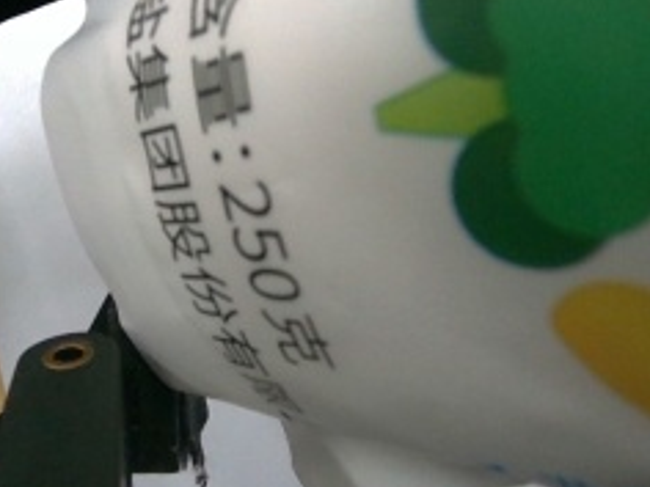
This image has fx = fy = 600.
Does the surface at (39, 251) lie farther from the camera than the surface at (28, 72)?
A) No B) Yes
A
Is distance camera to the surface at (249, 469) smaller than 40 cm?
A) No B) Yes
B
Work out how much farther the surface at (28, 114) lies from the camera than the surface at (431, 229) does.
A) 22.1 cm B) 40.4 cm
A
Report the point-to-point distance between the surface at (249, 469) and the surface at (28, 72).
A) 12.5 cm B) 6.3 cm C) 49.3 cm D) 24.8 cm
D
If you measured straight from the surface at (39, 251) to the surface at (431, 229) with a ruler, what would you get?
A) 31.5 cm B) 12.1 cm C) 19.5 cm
C
